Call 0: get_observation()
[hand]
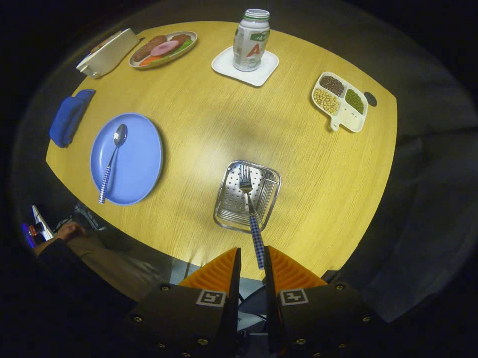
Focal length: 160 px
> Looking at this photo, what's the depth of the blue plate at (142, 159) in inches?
11.6
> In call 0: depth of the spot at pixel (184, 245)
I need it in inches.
12.2
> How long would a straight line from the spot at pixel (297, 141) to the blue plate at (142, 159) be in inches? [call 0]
12.6
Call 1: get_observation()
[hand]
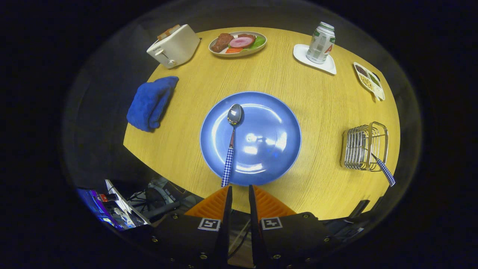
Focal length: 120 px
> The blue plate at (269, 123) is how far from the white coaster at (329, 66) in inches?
12.3
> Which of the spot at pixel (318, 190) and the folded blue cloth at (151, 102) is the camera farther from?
folded blue cloth at (151, 102)
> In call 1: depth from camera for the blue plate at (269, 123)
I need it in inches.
9.9
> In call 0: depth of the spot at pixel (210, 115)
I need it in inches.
12.0
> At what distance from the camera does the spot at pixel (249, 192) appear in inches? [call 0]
12.0
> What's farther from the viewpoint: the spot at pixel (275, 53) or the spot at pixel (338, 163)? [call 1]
spot at pixel (275, 53)
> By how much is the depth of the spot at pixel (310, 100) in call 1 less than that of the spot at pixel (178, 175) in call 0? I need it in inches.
2.2
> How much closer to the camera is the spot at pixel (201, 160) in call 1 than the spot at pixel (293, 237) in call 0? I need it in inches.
1.8
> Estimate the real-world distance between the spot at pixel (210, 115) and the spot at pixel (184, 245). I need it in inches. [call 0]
12.2
